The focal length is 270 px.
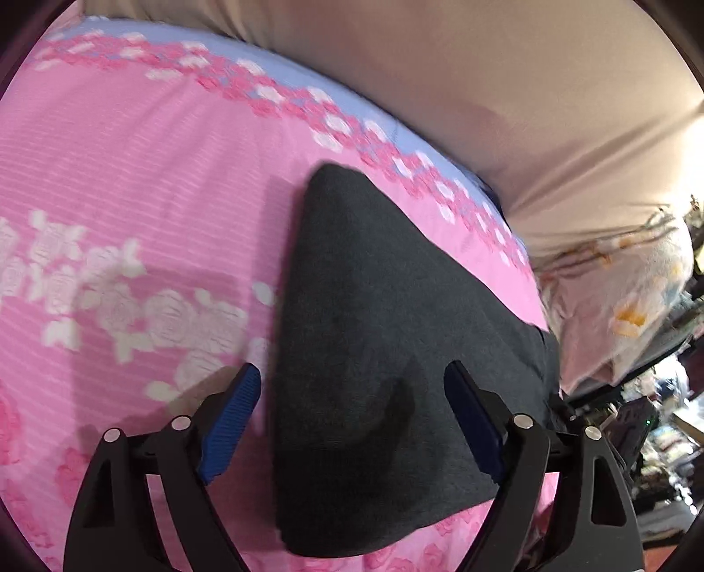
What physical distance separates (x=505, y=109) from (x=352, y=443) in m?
0.48

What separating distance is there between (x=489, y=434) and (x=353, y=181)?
0.596 ft

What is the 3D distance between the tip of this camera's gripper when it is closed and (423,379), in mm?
48

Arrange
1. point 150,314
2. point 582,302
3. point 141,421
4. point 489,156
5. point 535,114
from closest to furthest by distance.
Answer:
point 141,421
point 150,314
point 535,114
point 489,156
point 582,302

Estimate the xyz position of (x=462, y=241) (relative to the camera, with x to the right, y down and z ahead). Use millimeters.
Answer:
(151, -76, 349)

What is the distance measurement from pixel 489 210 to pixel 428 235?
325 mm

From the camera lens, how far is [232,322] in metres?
0.12

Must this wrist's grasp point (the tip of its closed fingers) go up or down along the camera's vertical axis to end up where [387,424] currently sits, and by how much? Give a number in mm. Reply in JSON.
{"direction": "down", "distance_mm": 31}

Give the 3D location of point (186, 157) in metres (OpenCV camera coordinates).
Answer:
(-0.110, -0.091, 0.136)

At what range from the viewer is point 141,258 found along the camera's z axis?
100 mm

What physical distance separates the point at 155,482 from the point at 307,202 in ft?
0.59

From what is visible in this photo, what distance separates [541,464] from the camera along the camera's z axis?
0.05 meters

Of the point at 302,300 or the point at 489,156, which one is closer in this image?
the point at 302,300

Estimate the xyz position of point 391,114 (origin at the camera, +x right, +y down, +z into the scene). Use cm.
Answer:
(6.5, -31.6, 39.1)

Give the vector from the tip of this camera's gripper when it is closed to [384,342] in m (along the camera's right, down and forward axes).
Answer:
(0.017, -0.009, 0.016)

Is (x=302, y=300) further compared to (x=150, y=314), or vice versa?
(x=302, y=300)

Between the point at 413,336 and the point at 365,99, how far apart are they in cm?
40.3

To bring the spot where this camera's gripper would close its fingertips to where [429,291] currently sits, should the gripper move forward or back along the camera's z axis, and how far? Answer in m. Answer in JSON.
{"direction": "forward", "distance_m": 0.054}

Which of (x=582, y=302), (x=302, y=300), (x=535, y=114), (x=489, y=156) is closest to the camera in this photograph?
(x=302, y=300)

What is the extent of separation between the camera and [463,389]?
0.10m

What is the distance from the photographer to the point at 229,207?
144 mm

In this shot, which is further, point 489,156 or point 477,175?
point 477,175

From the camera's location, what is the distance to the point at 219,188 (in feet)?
0.47

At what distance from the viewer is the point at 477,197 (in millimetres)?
486

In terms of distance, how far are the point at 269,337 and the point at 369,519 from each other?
105mm

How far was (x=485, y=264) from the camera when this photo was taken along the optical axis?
1.215 ft

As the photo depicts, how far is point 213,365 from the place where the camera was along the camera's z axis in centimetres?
10.6
